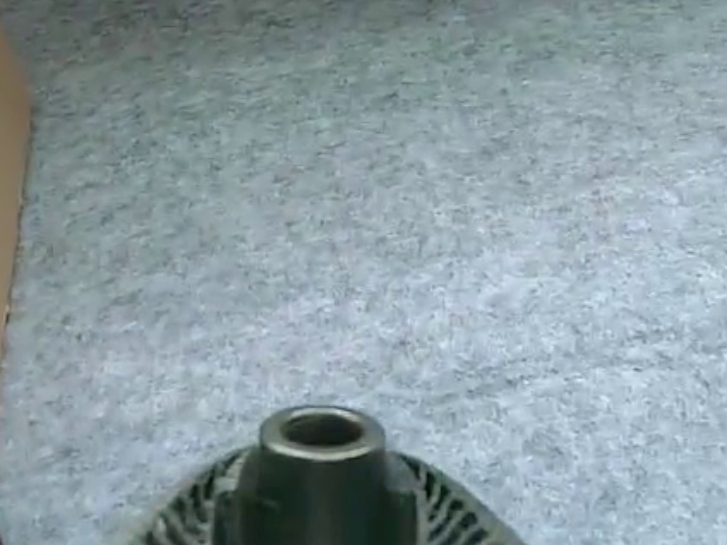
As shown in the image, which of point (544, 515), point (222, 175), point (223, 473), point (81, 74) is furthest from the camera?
point (81, 74)

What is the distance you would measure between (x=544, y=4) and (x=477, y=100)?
6.9cm

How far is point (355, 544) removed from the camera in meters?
0.11

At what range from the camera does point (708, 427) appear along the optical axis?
212 millimetres

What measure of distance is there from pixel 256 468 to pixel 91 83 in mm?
266

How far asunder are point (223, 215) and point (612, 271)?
0.444 feet

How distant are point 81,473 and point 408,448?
3.65 inches

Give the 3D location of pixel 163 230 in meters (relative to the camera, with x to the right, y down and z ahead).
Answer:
(-0.070, -0.015, 0.279)

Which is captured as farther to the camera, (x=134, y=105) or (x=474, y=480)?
(x=134, y=105)

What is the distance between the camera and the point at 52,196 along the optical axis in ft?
0.97

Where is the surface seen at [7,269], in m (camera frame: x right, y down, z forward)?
(-0.119, -0.001, 0.268)

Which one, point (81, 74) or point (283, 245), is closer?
point (283, 245)

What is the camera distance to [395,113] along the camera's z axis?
0.31m

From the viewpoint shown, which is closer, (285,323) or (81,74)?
(285,323)

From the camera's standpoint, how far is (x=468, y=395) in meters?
0.23

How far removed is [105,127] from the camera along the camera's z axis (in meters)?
0.32

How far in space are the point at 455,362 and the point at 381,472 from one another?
0.403 ft

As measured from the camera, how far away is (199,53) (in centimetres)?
34.3

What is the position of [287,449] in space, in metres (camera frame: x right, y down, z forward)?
(-0.011, 0.025, 0.110)

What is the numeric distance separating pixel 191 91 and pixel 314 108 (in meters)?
0.05

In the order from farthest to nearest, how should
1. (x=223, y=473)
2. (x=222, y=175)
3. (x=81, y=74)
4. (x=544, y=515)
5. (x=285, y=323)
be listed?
(x=81, y=74) → (x=222, y=175) → (x=285, y=323) → (x=544, y=515) → (x=223, y=473)

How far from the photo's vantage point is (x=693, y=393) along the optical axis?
0.720 feet

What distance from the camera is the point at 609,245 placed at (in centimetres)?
25.6
